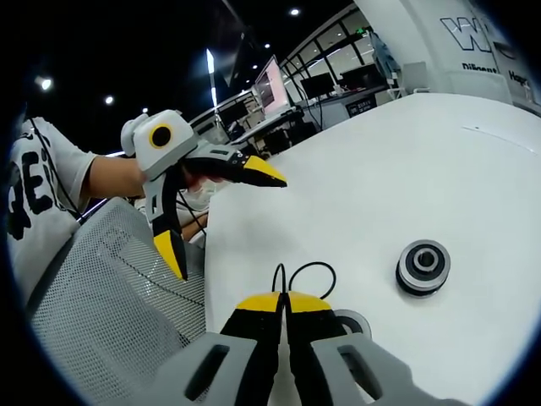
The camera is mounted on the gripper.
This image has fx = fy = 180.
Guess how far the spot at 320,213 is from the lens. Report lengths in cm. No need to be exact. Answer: About 22 cm.
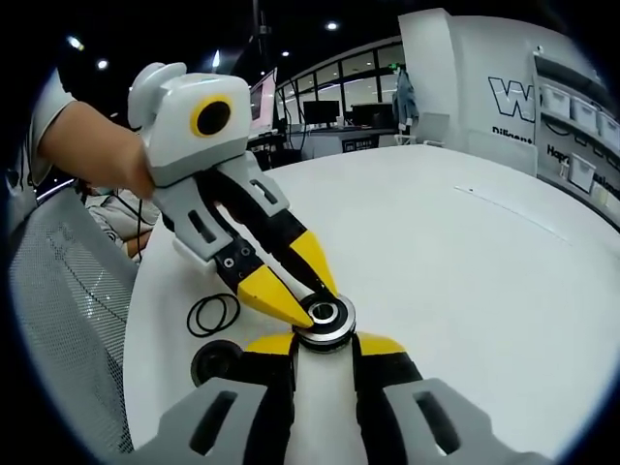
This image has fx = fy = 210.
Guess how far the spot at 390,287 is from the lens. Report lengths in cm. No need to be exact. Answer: About 16 cm.
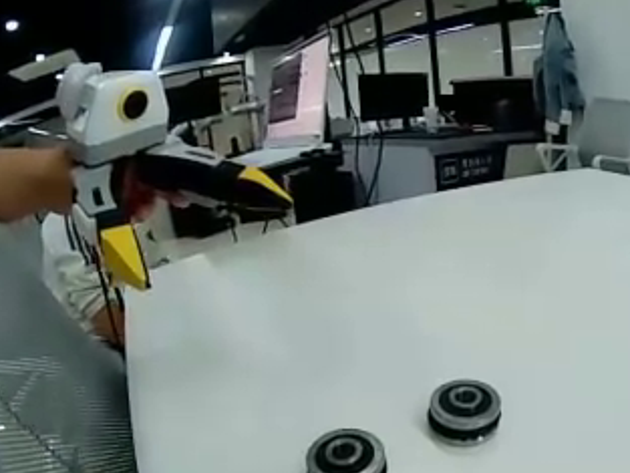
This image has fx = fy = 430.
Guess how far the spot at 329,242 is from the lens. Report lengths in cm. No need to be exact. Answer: About 62 cm.
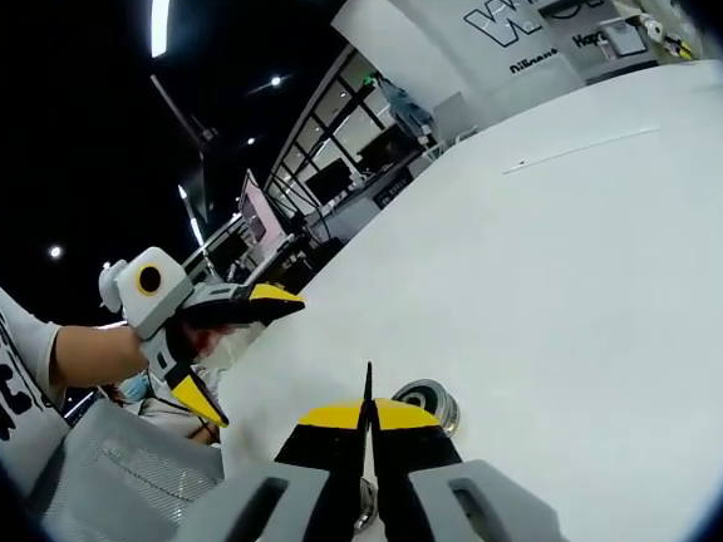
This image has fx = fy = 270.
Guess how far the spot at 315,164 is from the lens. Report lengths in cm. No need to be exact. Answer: About 422 cm.
